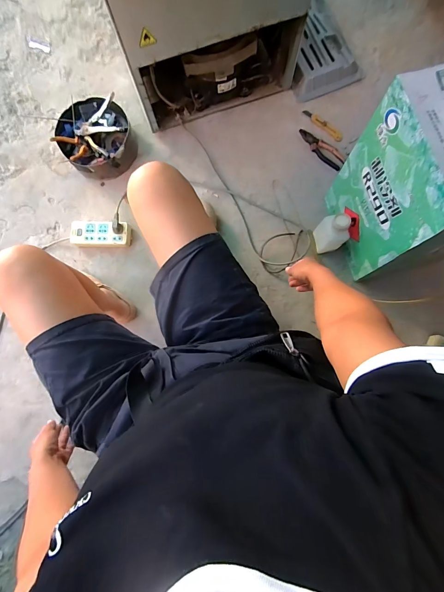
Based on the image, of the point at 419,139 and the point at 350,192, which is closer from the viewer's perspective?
the point at 419,139

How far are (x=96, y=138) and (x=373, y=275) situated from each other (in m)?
0.98

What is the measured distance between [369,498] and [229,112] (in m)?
1.15

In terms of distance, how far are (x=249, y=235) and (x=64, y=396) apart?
0.71 metres

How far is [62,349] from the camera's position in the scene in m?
0.45

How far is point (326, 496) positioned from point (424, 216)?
0.60m

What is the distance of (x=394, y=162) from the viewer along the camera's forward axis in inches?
23.93

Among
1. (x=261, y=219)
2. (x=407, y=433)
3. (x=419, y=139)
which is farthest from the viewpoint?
(x=261, y=219)

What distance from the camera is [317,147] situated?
994 millimetres

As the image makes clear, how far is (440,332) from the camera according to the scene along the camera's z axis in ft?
2.82

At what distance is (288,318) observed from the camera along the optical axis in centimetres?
91.5

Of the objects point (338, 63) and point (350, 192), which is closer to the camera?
point (350, 192)

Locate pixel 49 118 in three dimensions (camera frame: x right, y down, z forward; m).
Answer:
(-0.625, -0.640, 1.062)

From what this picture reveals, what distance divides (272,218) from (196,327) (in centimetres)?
61.8

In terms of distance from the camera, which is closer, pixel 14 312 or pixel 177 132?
pixel 14 312

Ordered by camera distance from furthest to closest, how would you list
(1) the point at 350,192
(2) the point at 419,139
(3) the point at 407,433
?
(1) the point at 350,192, (2) the point at 419,139, (3) the point at 407,433

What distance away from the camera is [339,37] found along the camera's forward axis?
103.6 cm

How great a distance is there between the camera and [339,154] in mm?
993

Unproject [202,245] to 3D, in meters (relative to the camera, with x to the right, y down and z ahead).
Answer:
(-0.031, -0.082, 0.474)

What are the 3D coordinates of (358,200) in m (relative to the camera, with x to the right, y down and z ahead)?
(0.358, -0.251, 0.768)

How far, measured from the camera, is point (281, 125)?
101.4 centimetres

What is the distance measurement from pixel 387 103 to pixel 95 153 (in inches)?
33.51

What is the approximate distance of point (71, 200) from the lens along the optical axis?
101.9 cm
